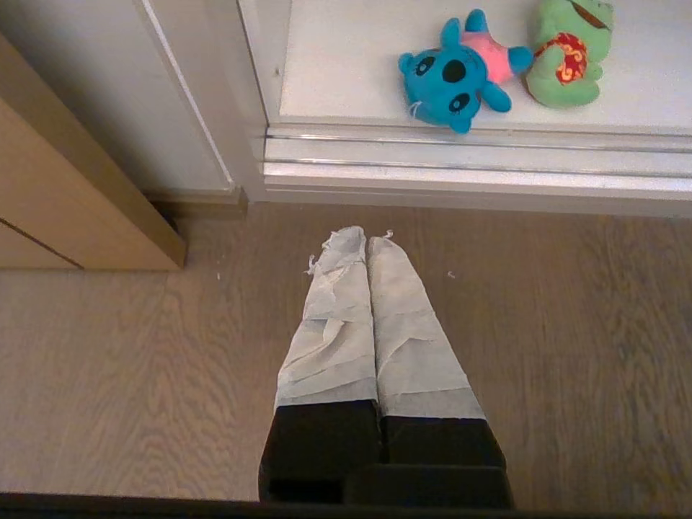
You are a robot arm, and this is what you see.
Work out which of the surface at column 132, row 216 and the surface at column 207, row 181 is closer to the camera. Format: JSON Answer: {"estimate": "surface at column 132, row 216"}
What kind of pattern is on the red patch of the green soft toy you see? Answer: Yellow swirly markings
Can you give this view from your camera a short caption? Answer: Gripper approaching two soft toys
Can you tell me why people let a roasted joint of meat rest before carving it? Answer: Resting helps the meat hold on to its juices, so less runs out when it is cut.
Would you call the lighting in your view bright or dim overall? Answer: Dim
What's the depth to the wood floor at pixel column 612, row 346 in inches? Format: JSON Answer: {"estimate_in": 28.1}
